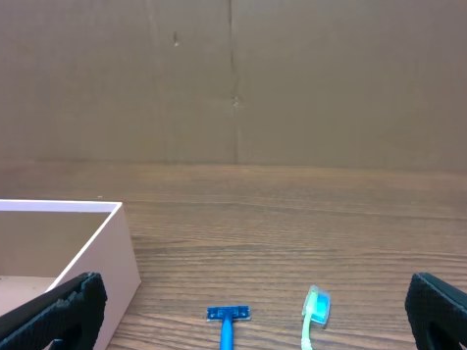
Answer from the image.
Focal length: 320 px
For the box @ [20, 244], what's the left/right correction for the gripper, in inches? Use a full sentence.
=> I need to move sideways to line up with the box @ [20, 244], and the move is 10.0 inches left.
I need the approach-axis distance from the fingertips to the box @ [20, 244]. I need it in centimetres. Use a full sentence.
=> The box @ [20, 244] lies ahead of the gripper tips, along the gripper axis, by 20.8 centimetres.
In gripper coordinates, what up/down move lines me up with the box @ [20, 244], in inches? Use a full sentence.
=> For the arm to point straight at the box @ [20, 244], its up/down shift in the tool frame is 5.5 inches down.
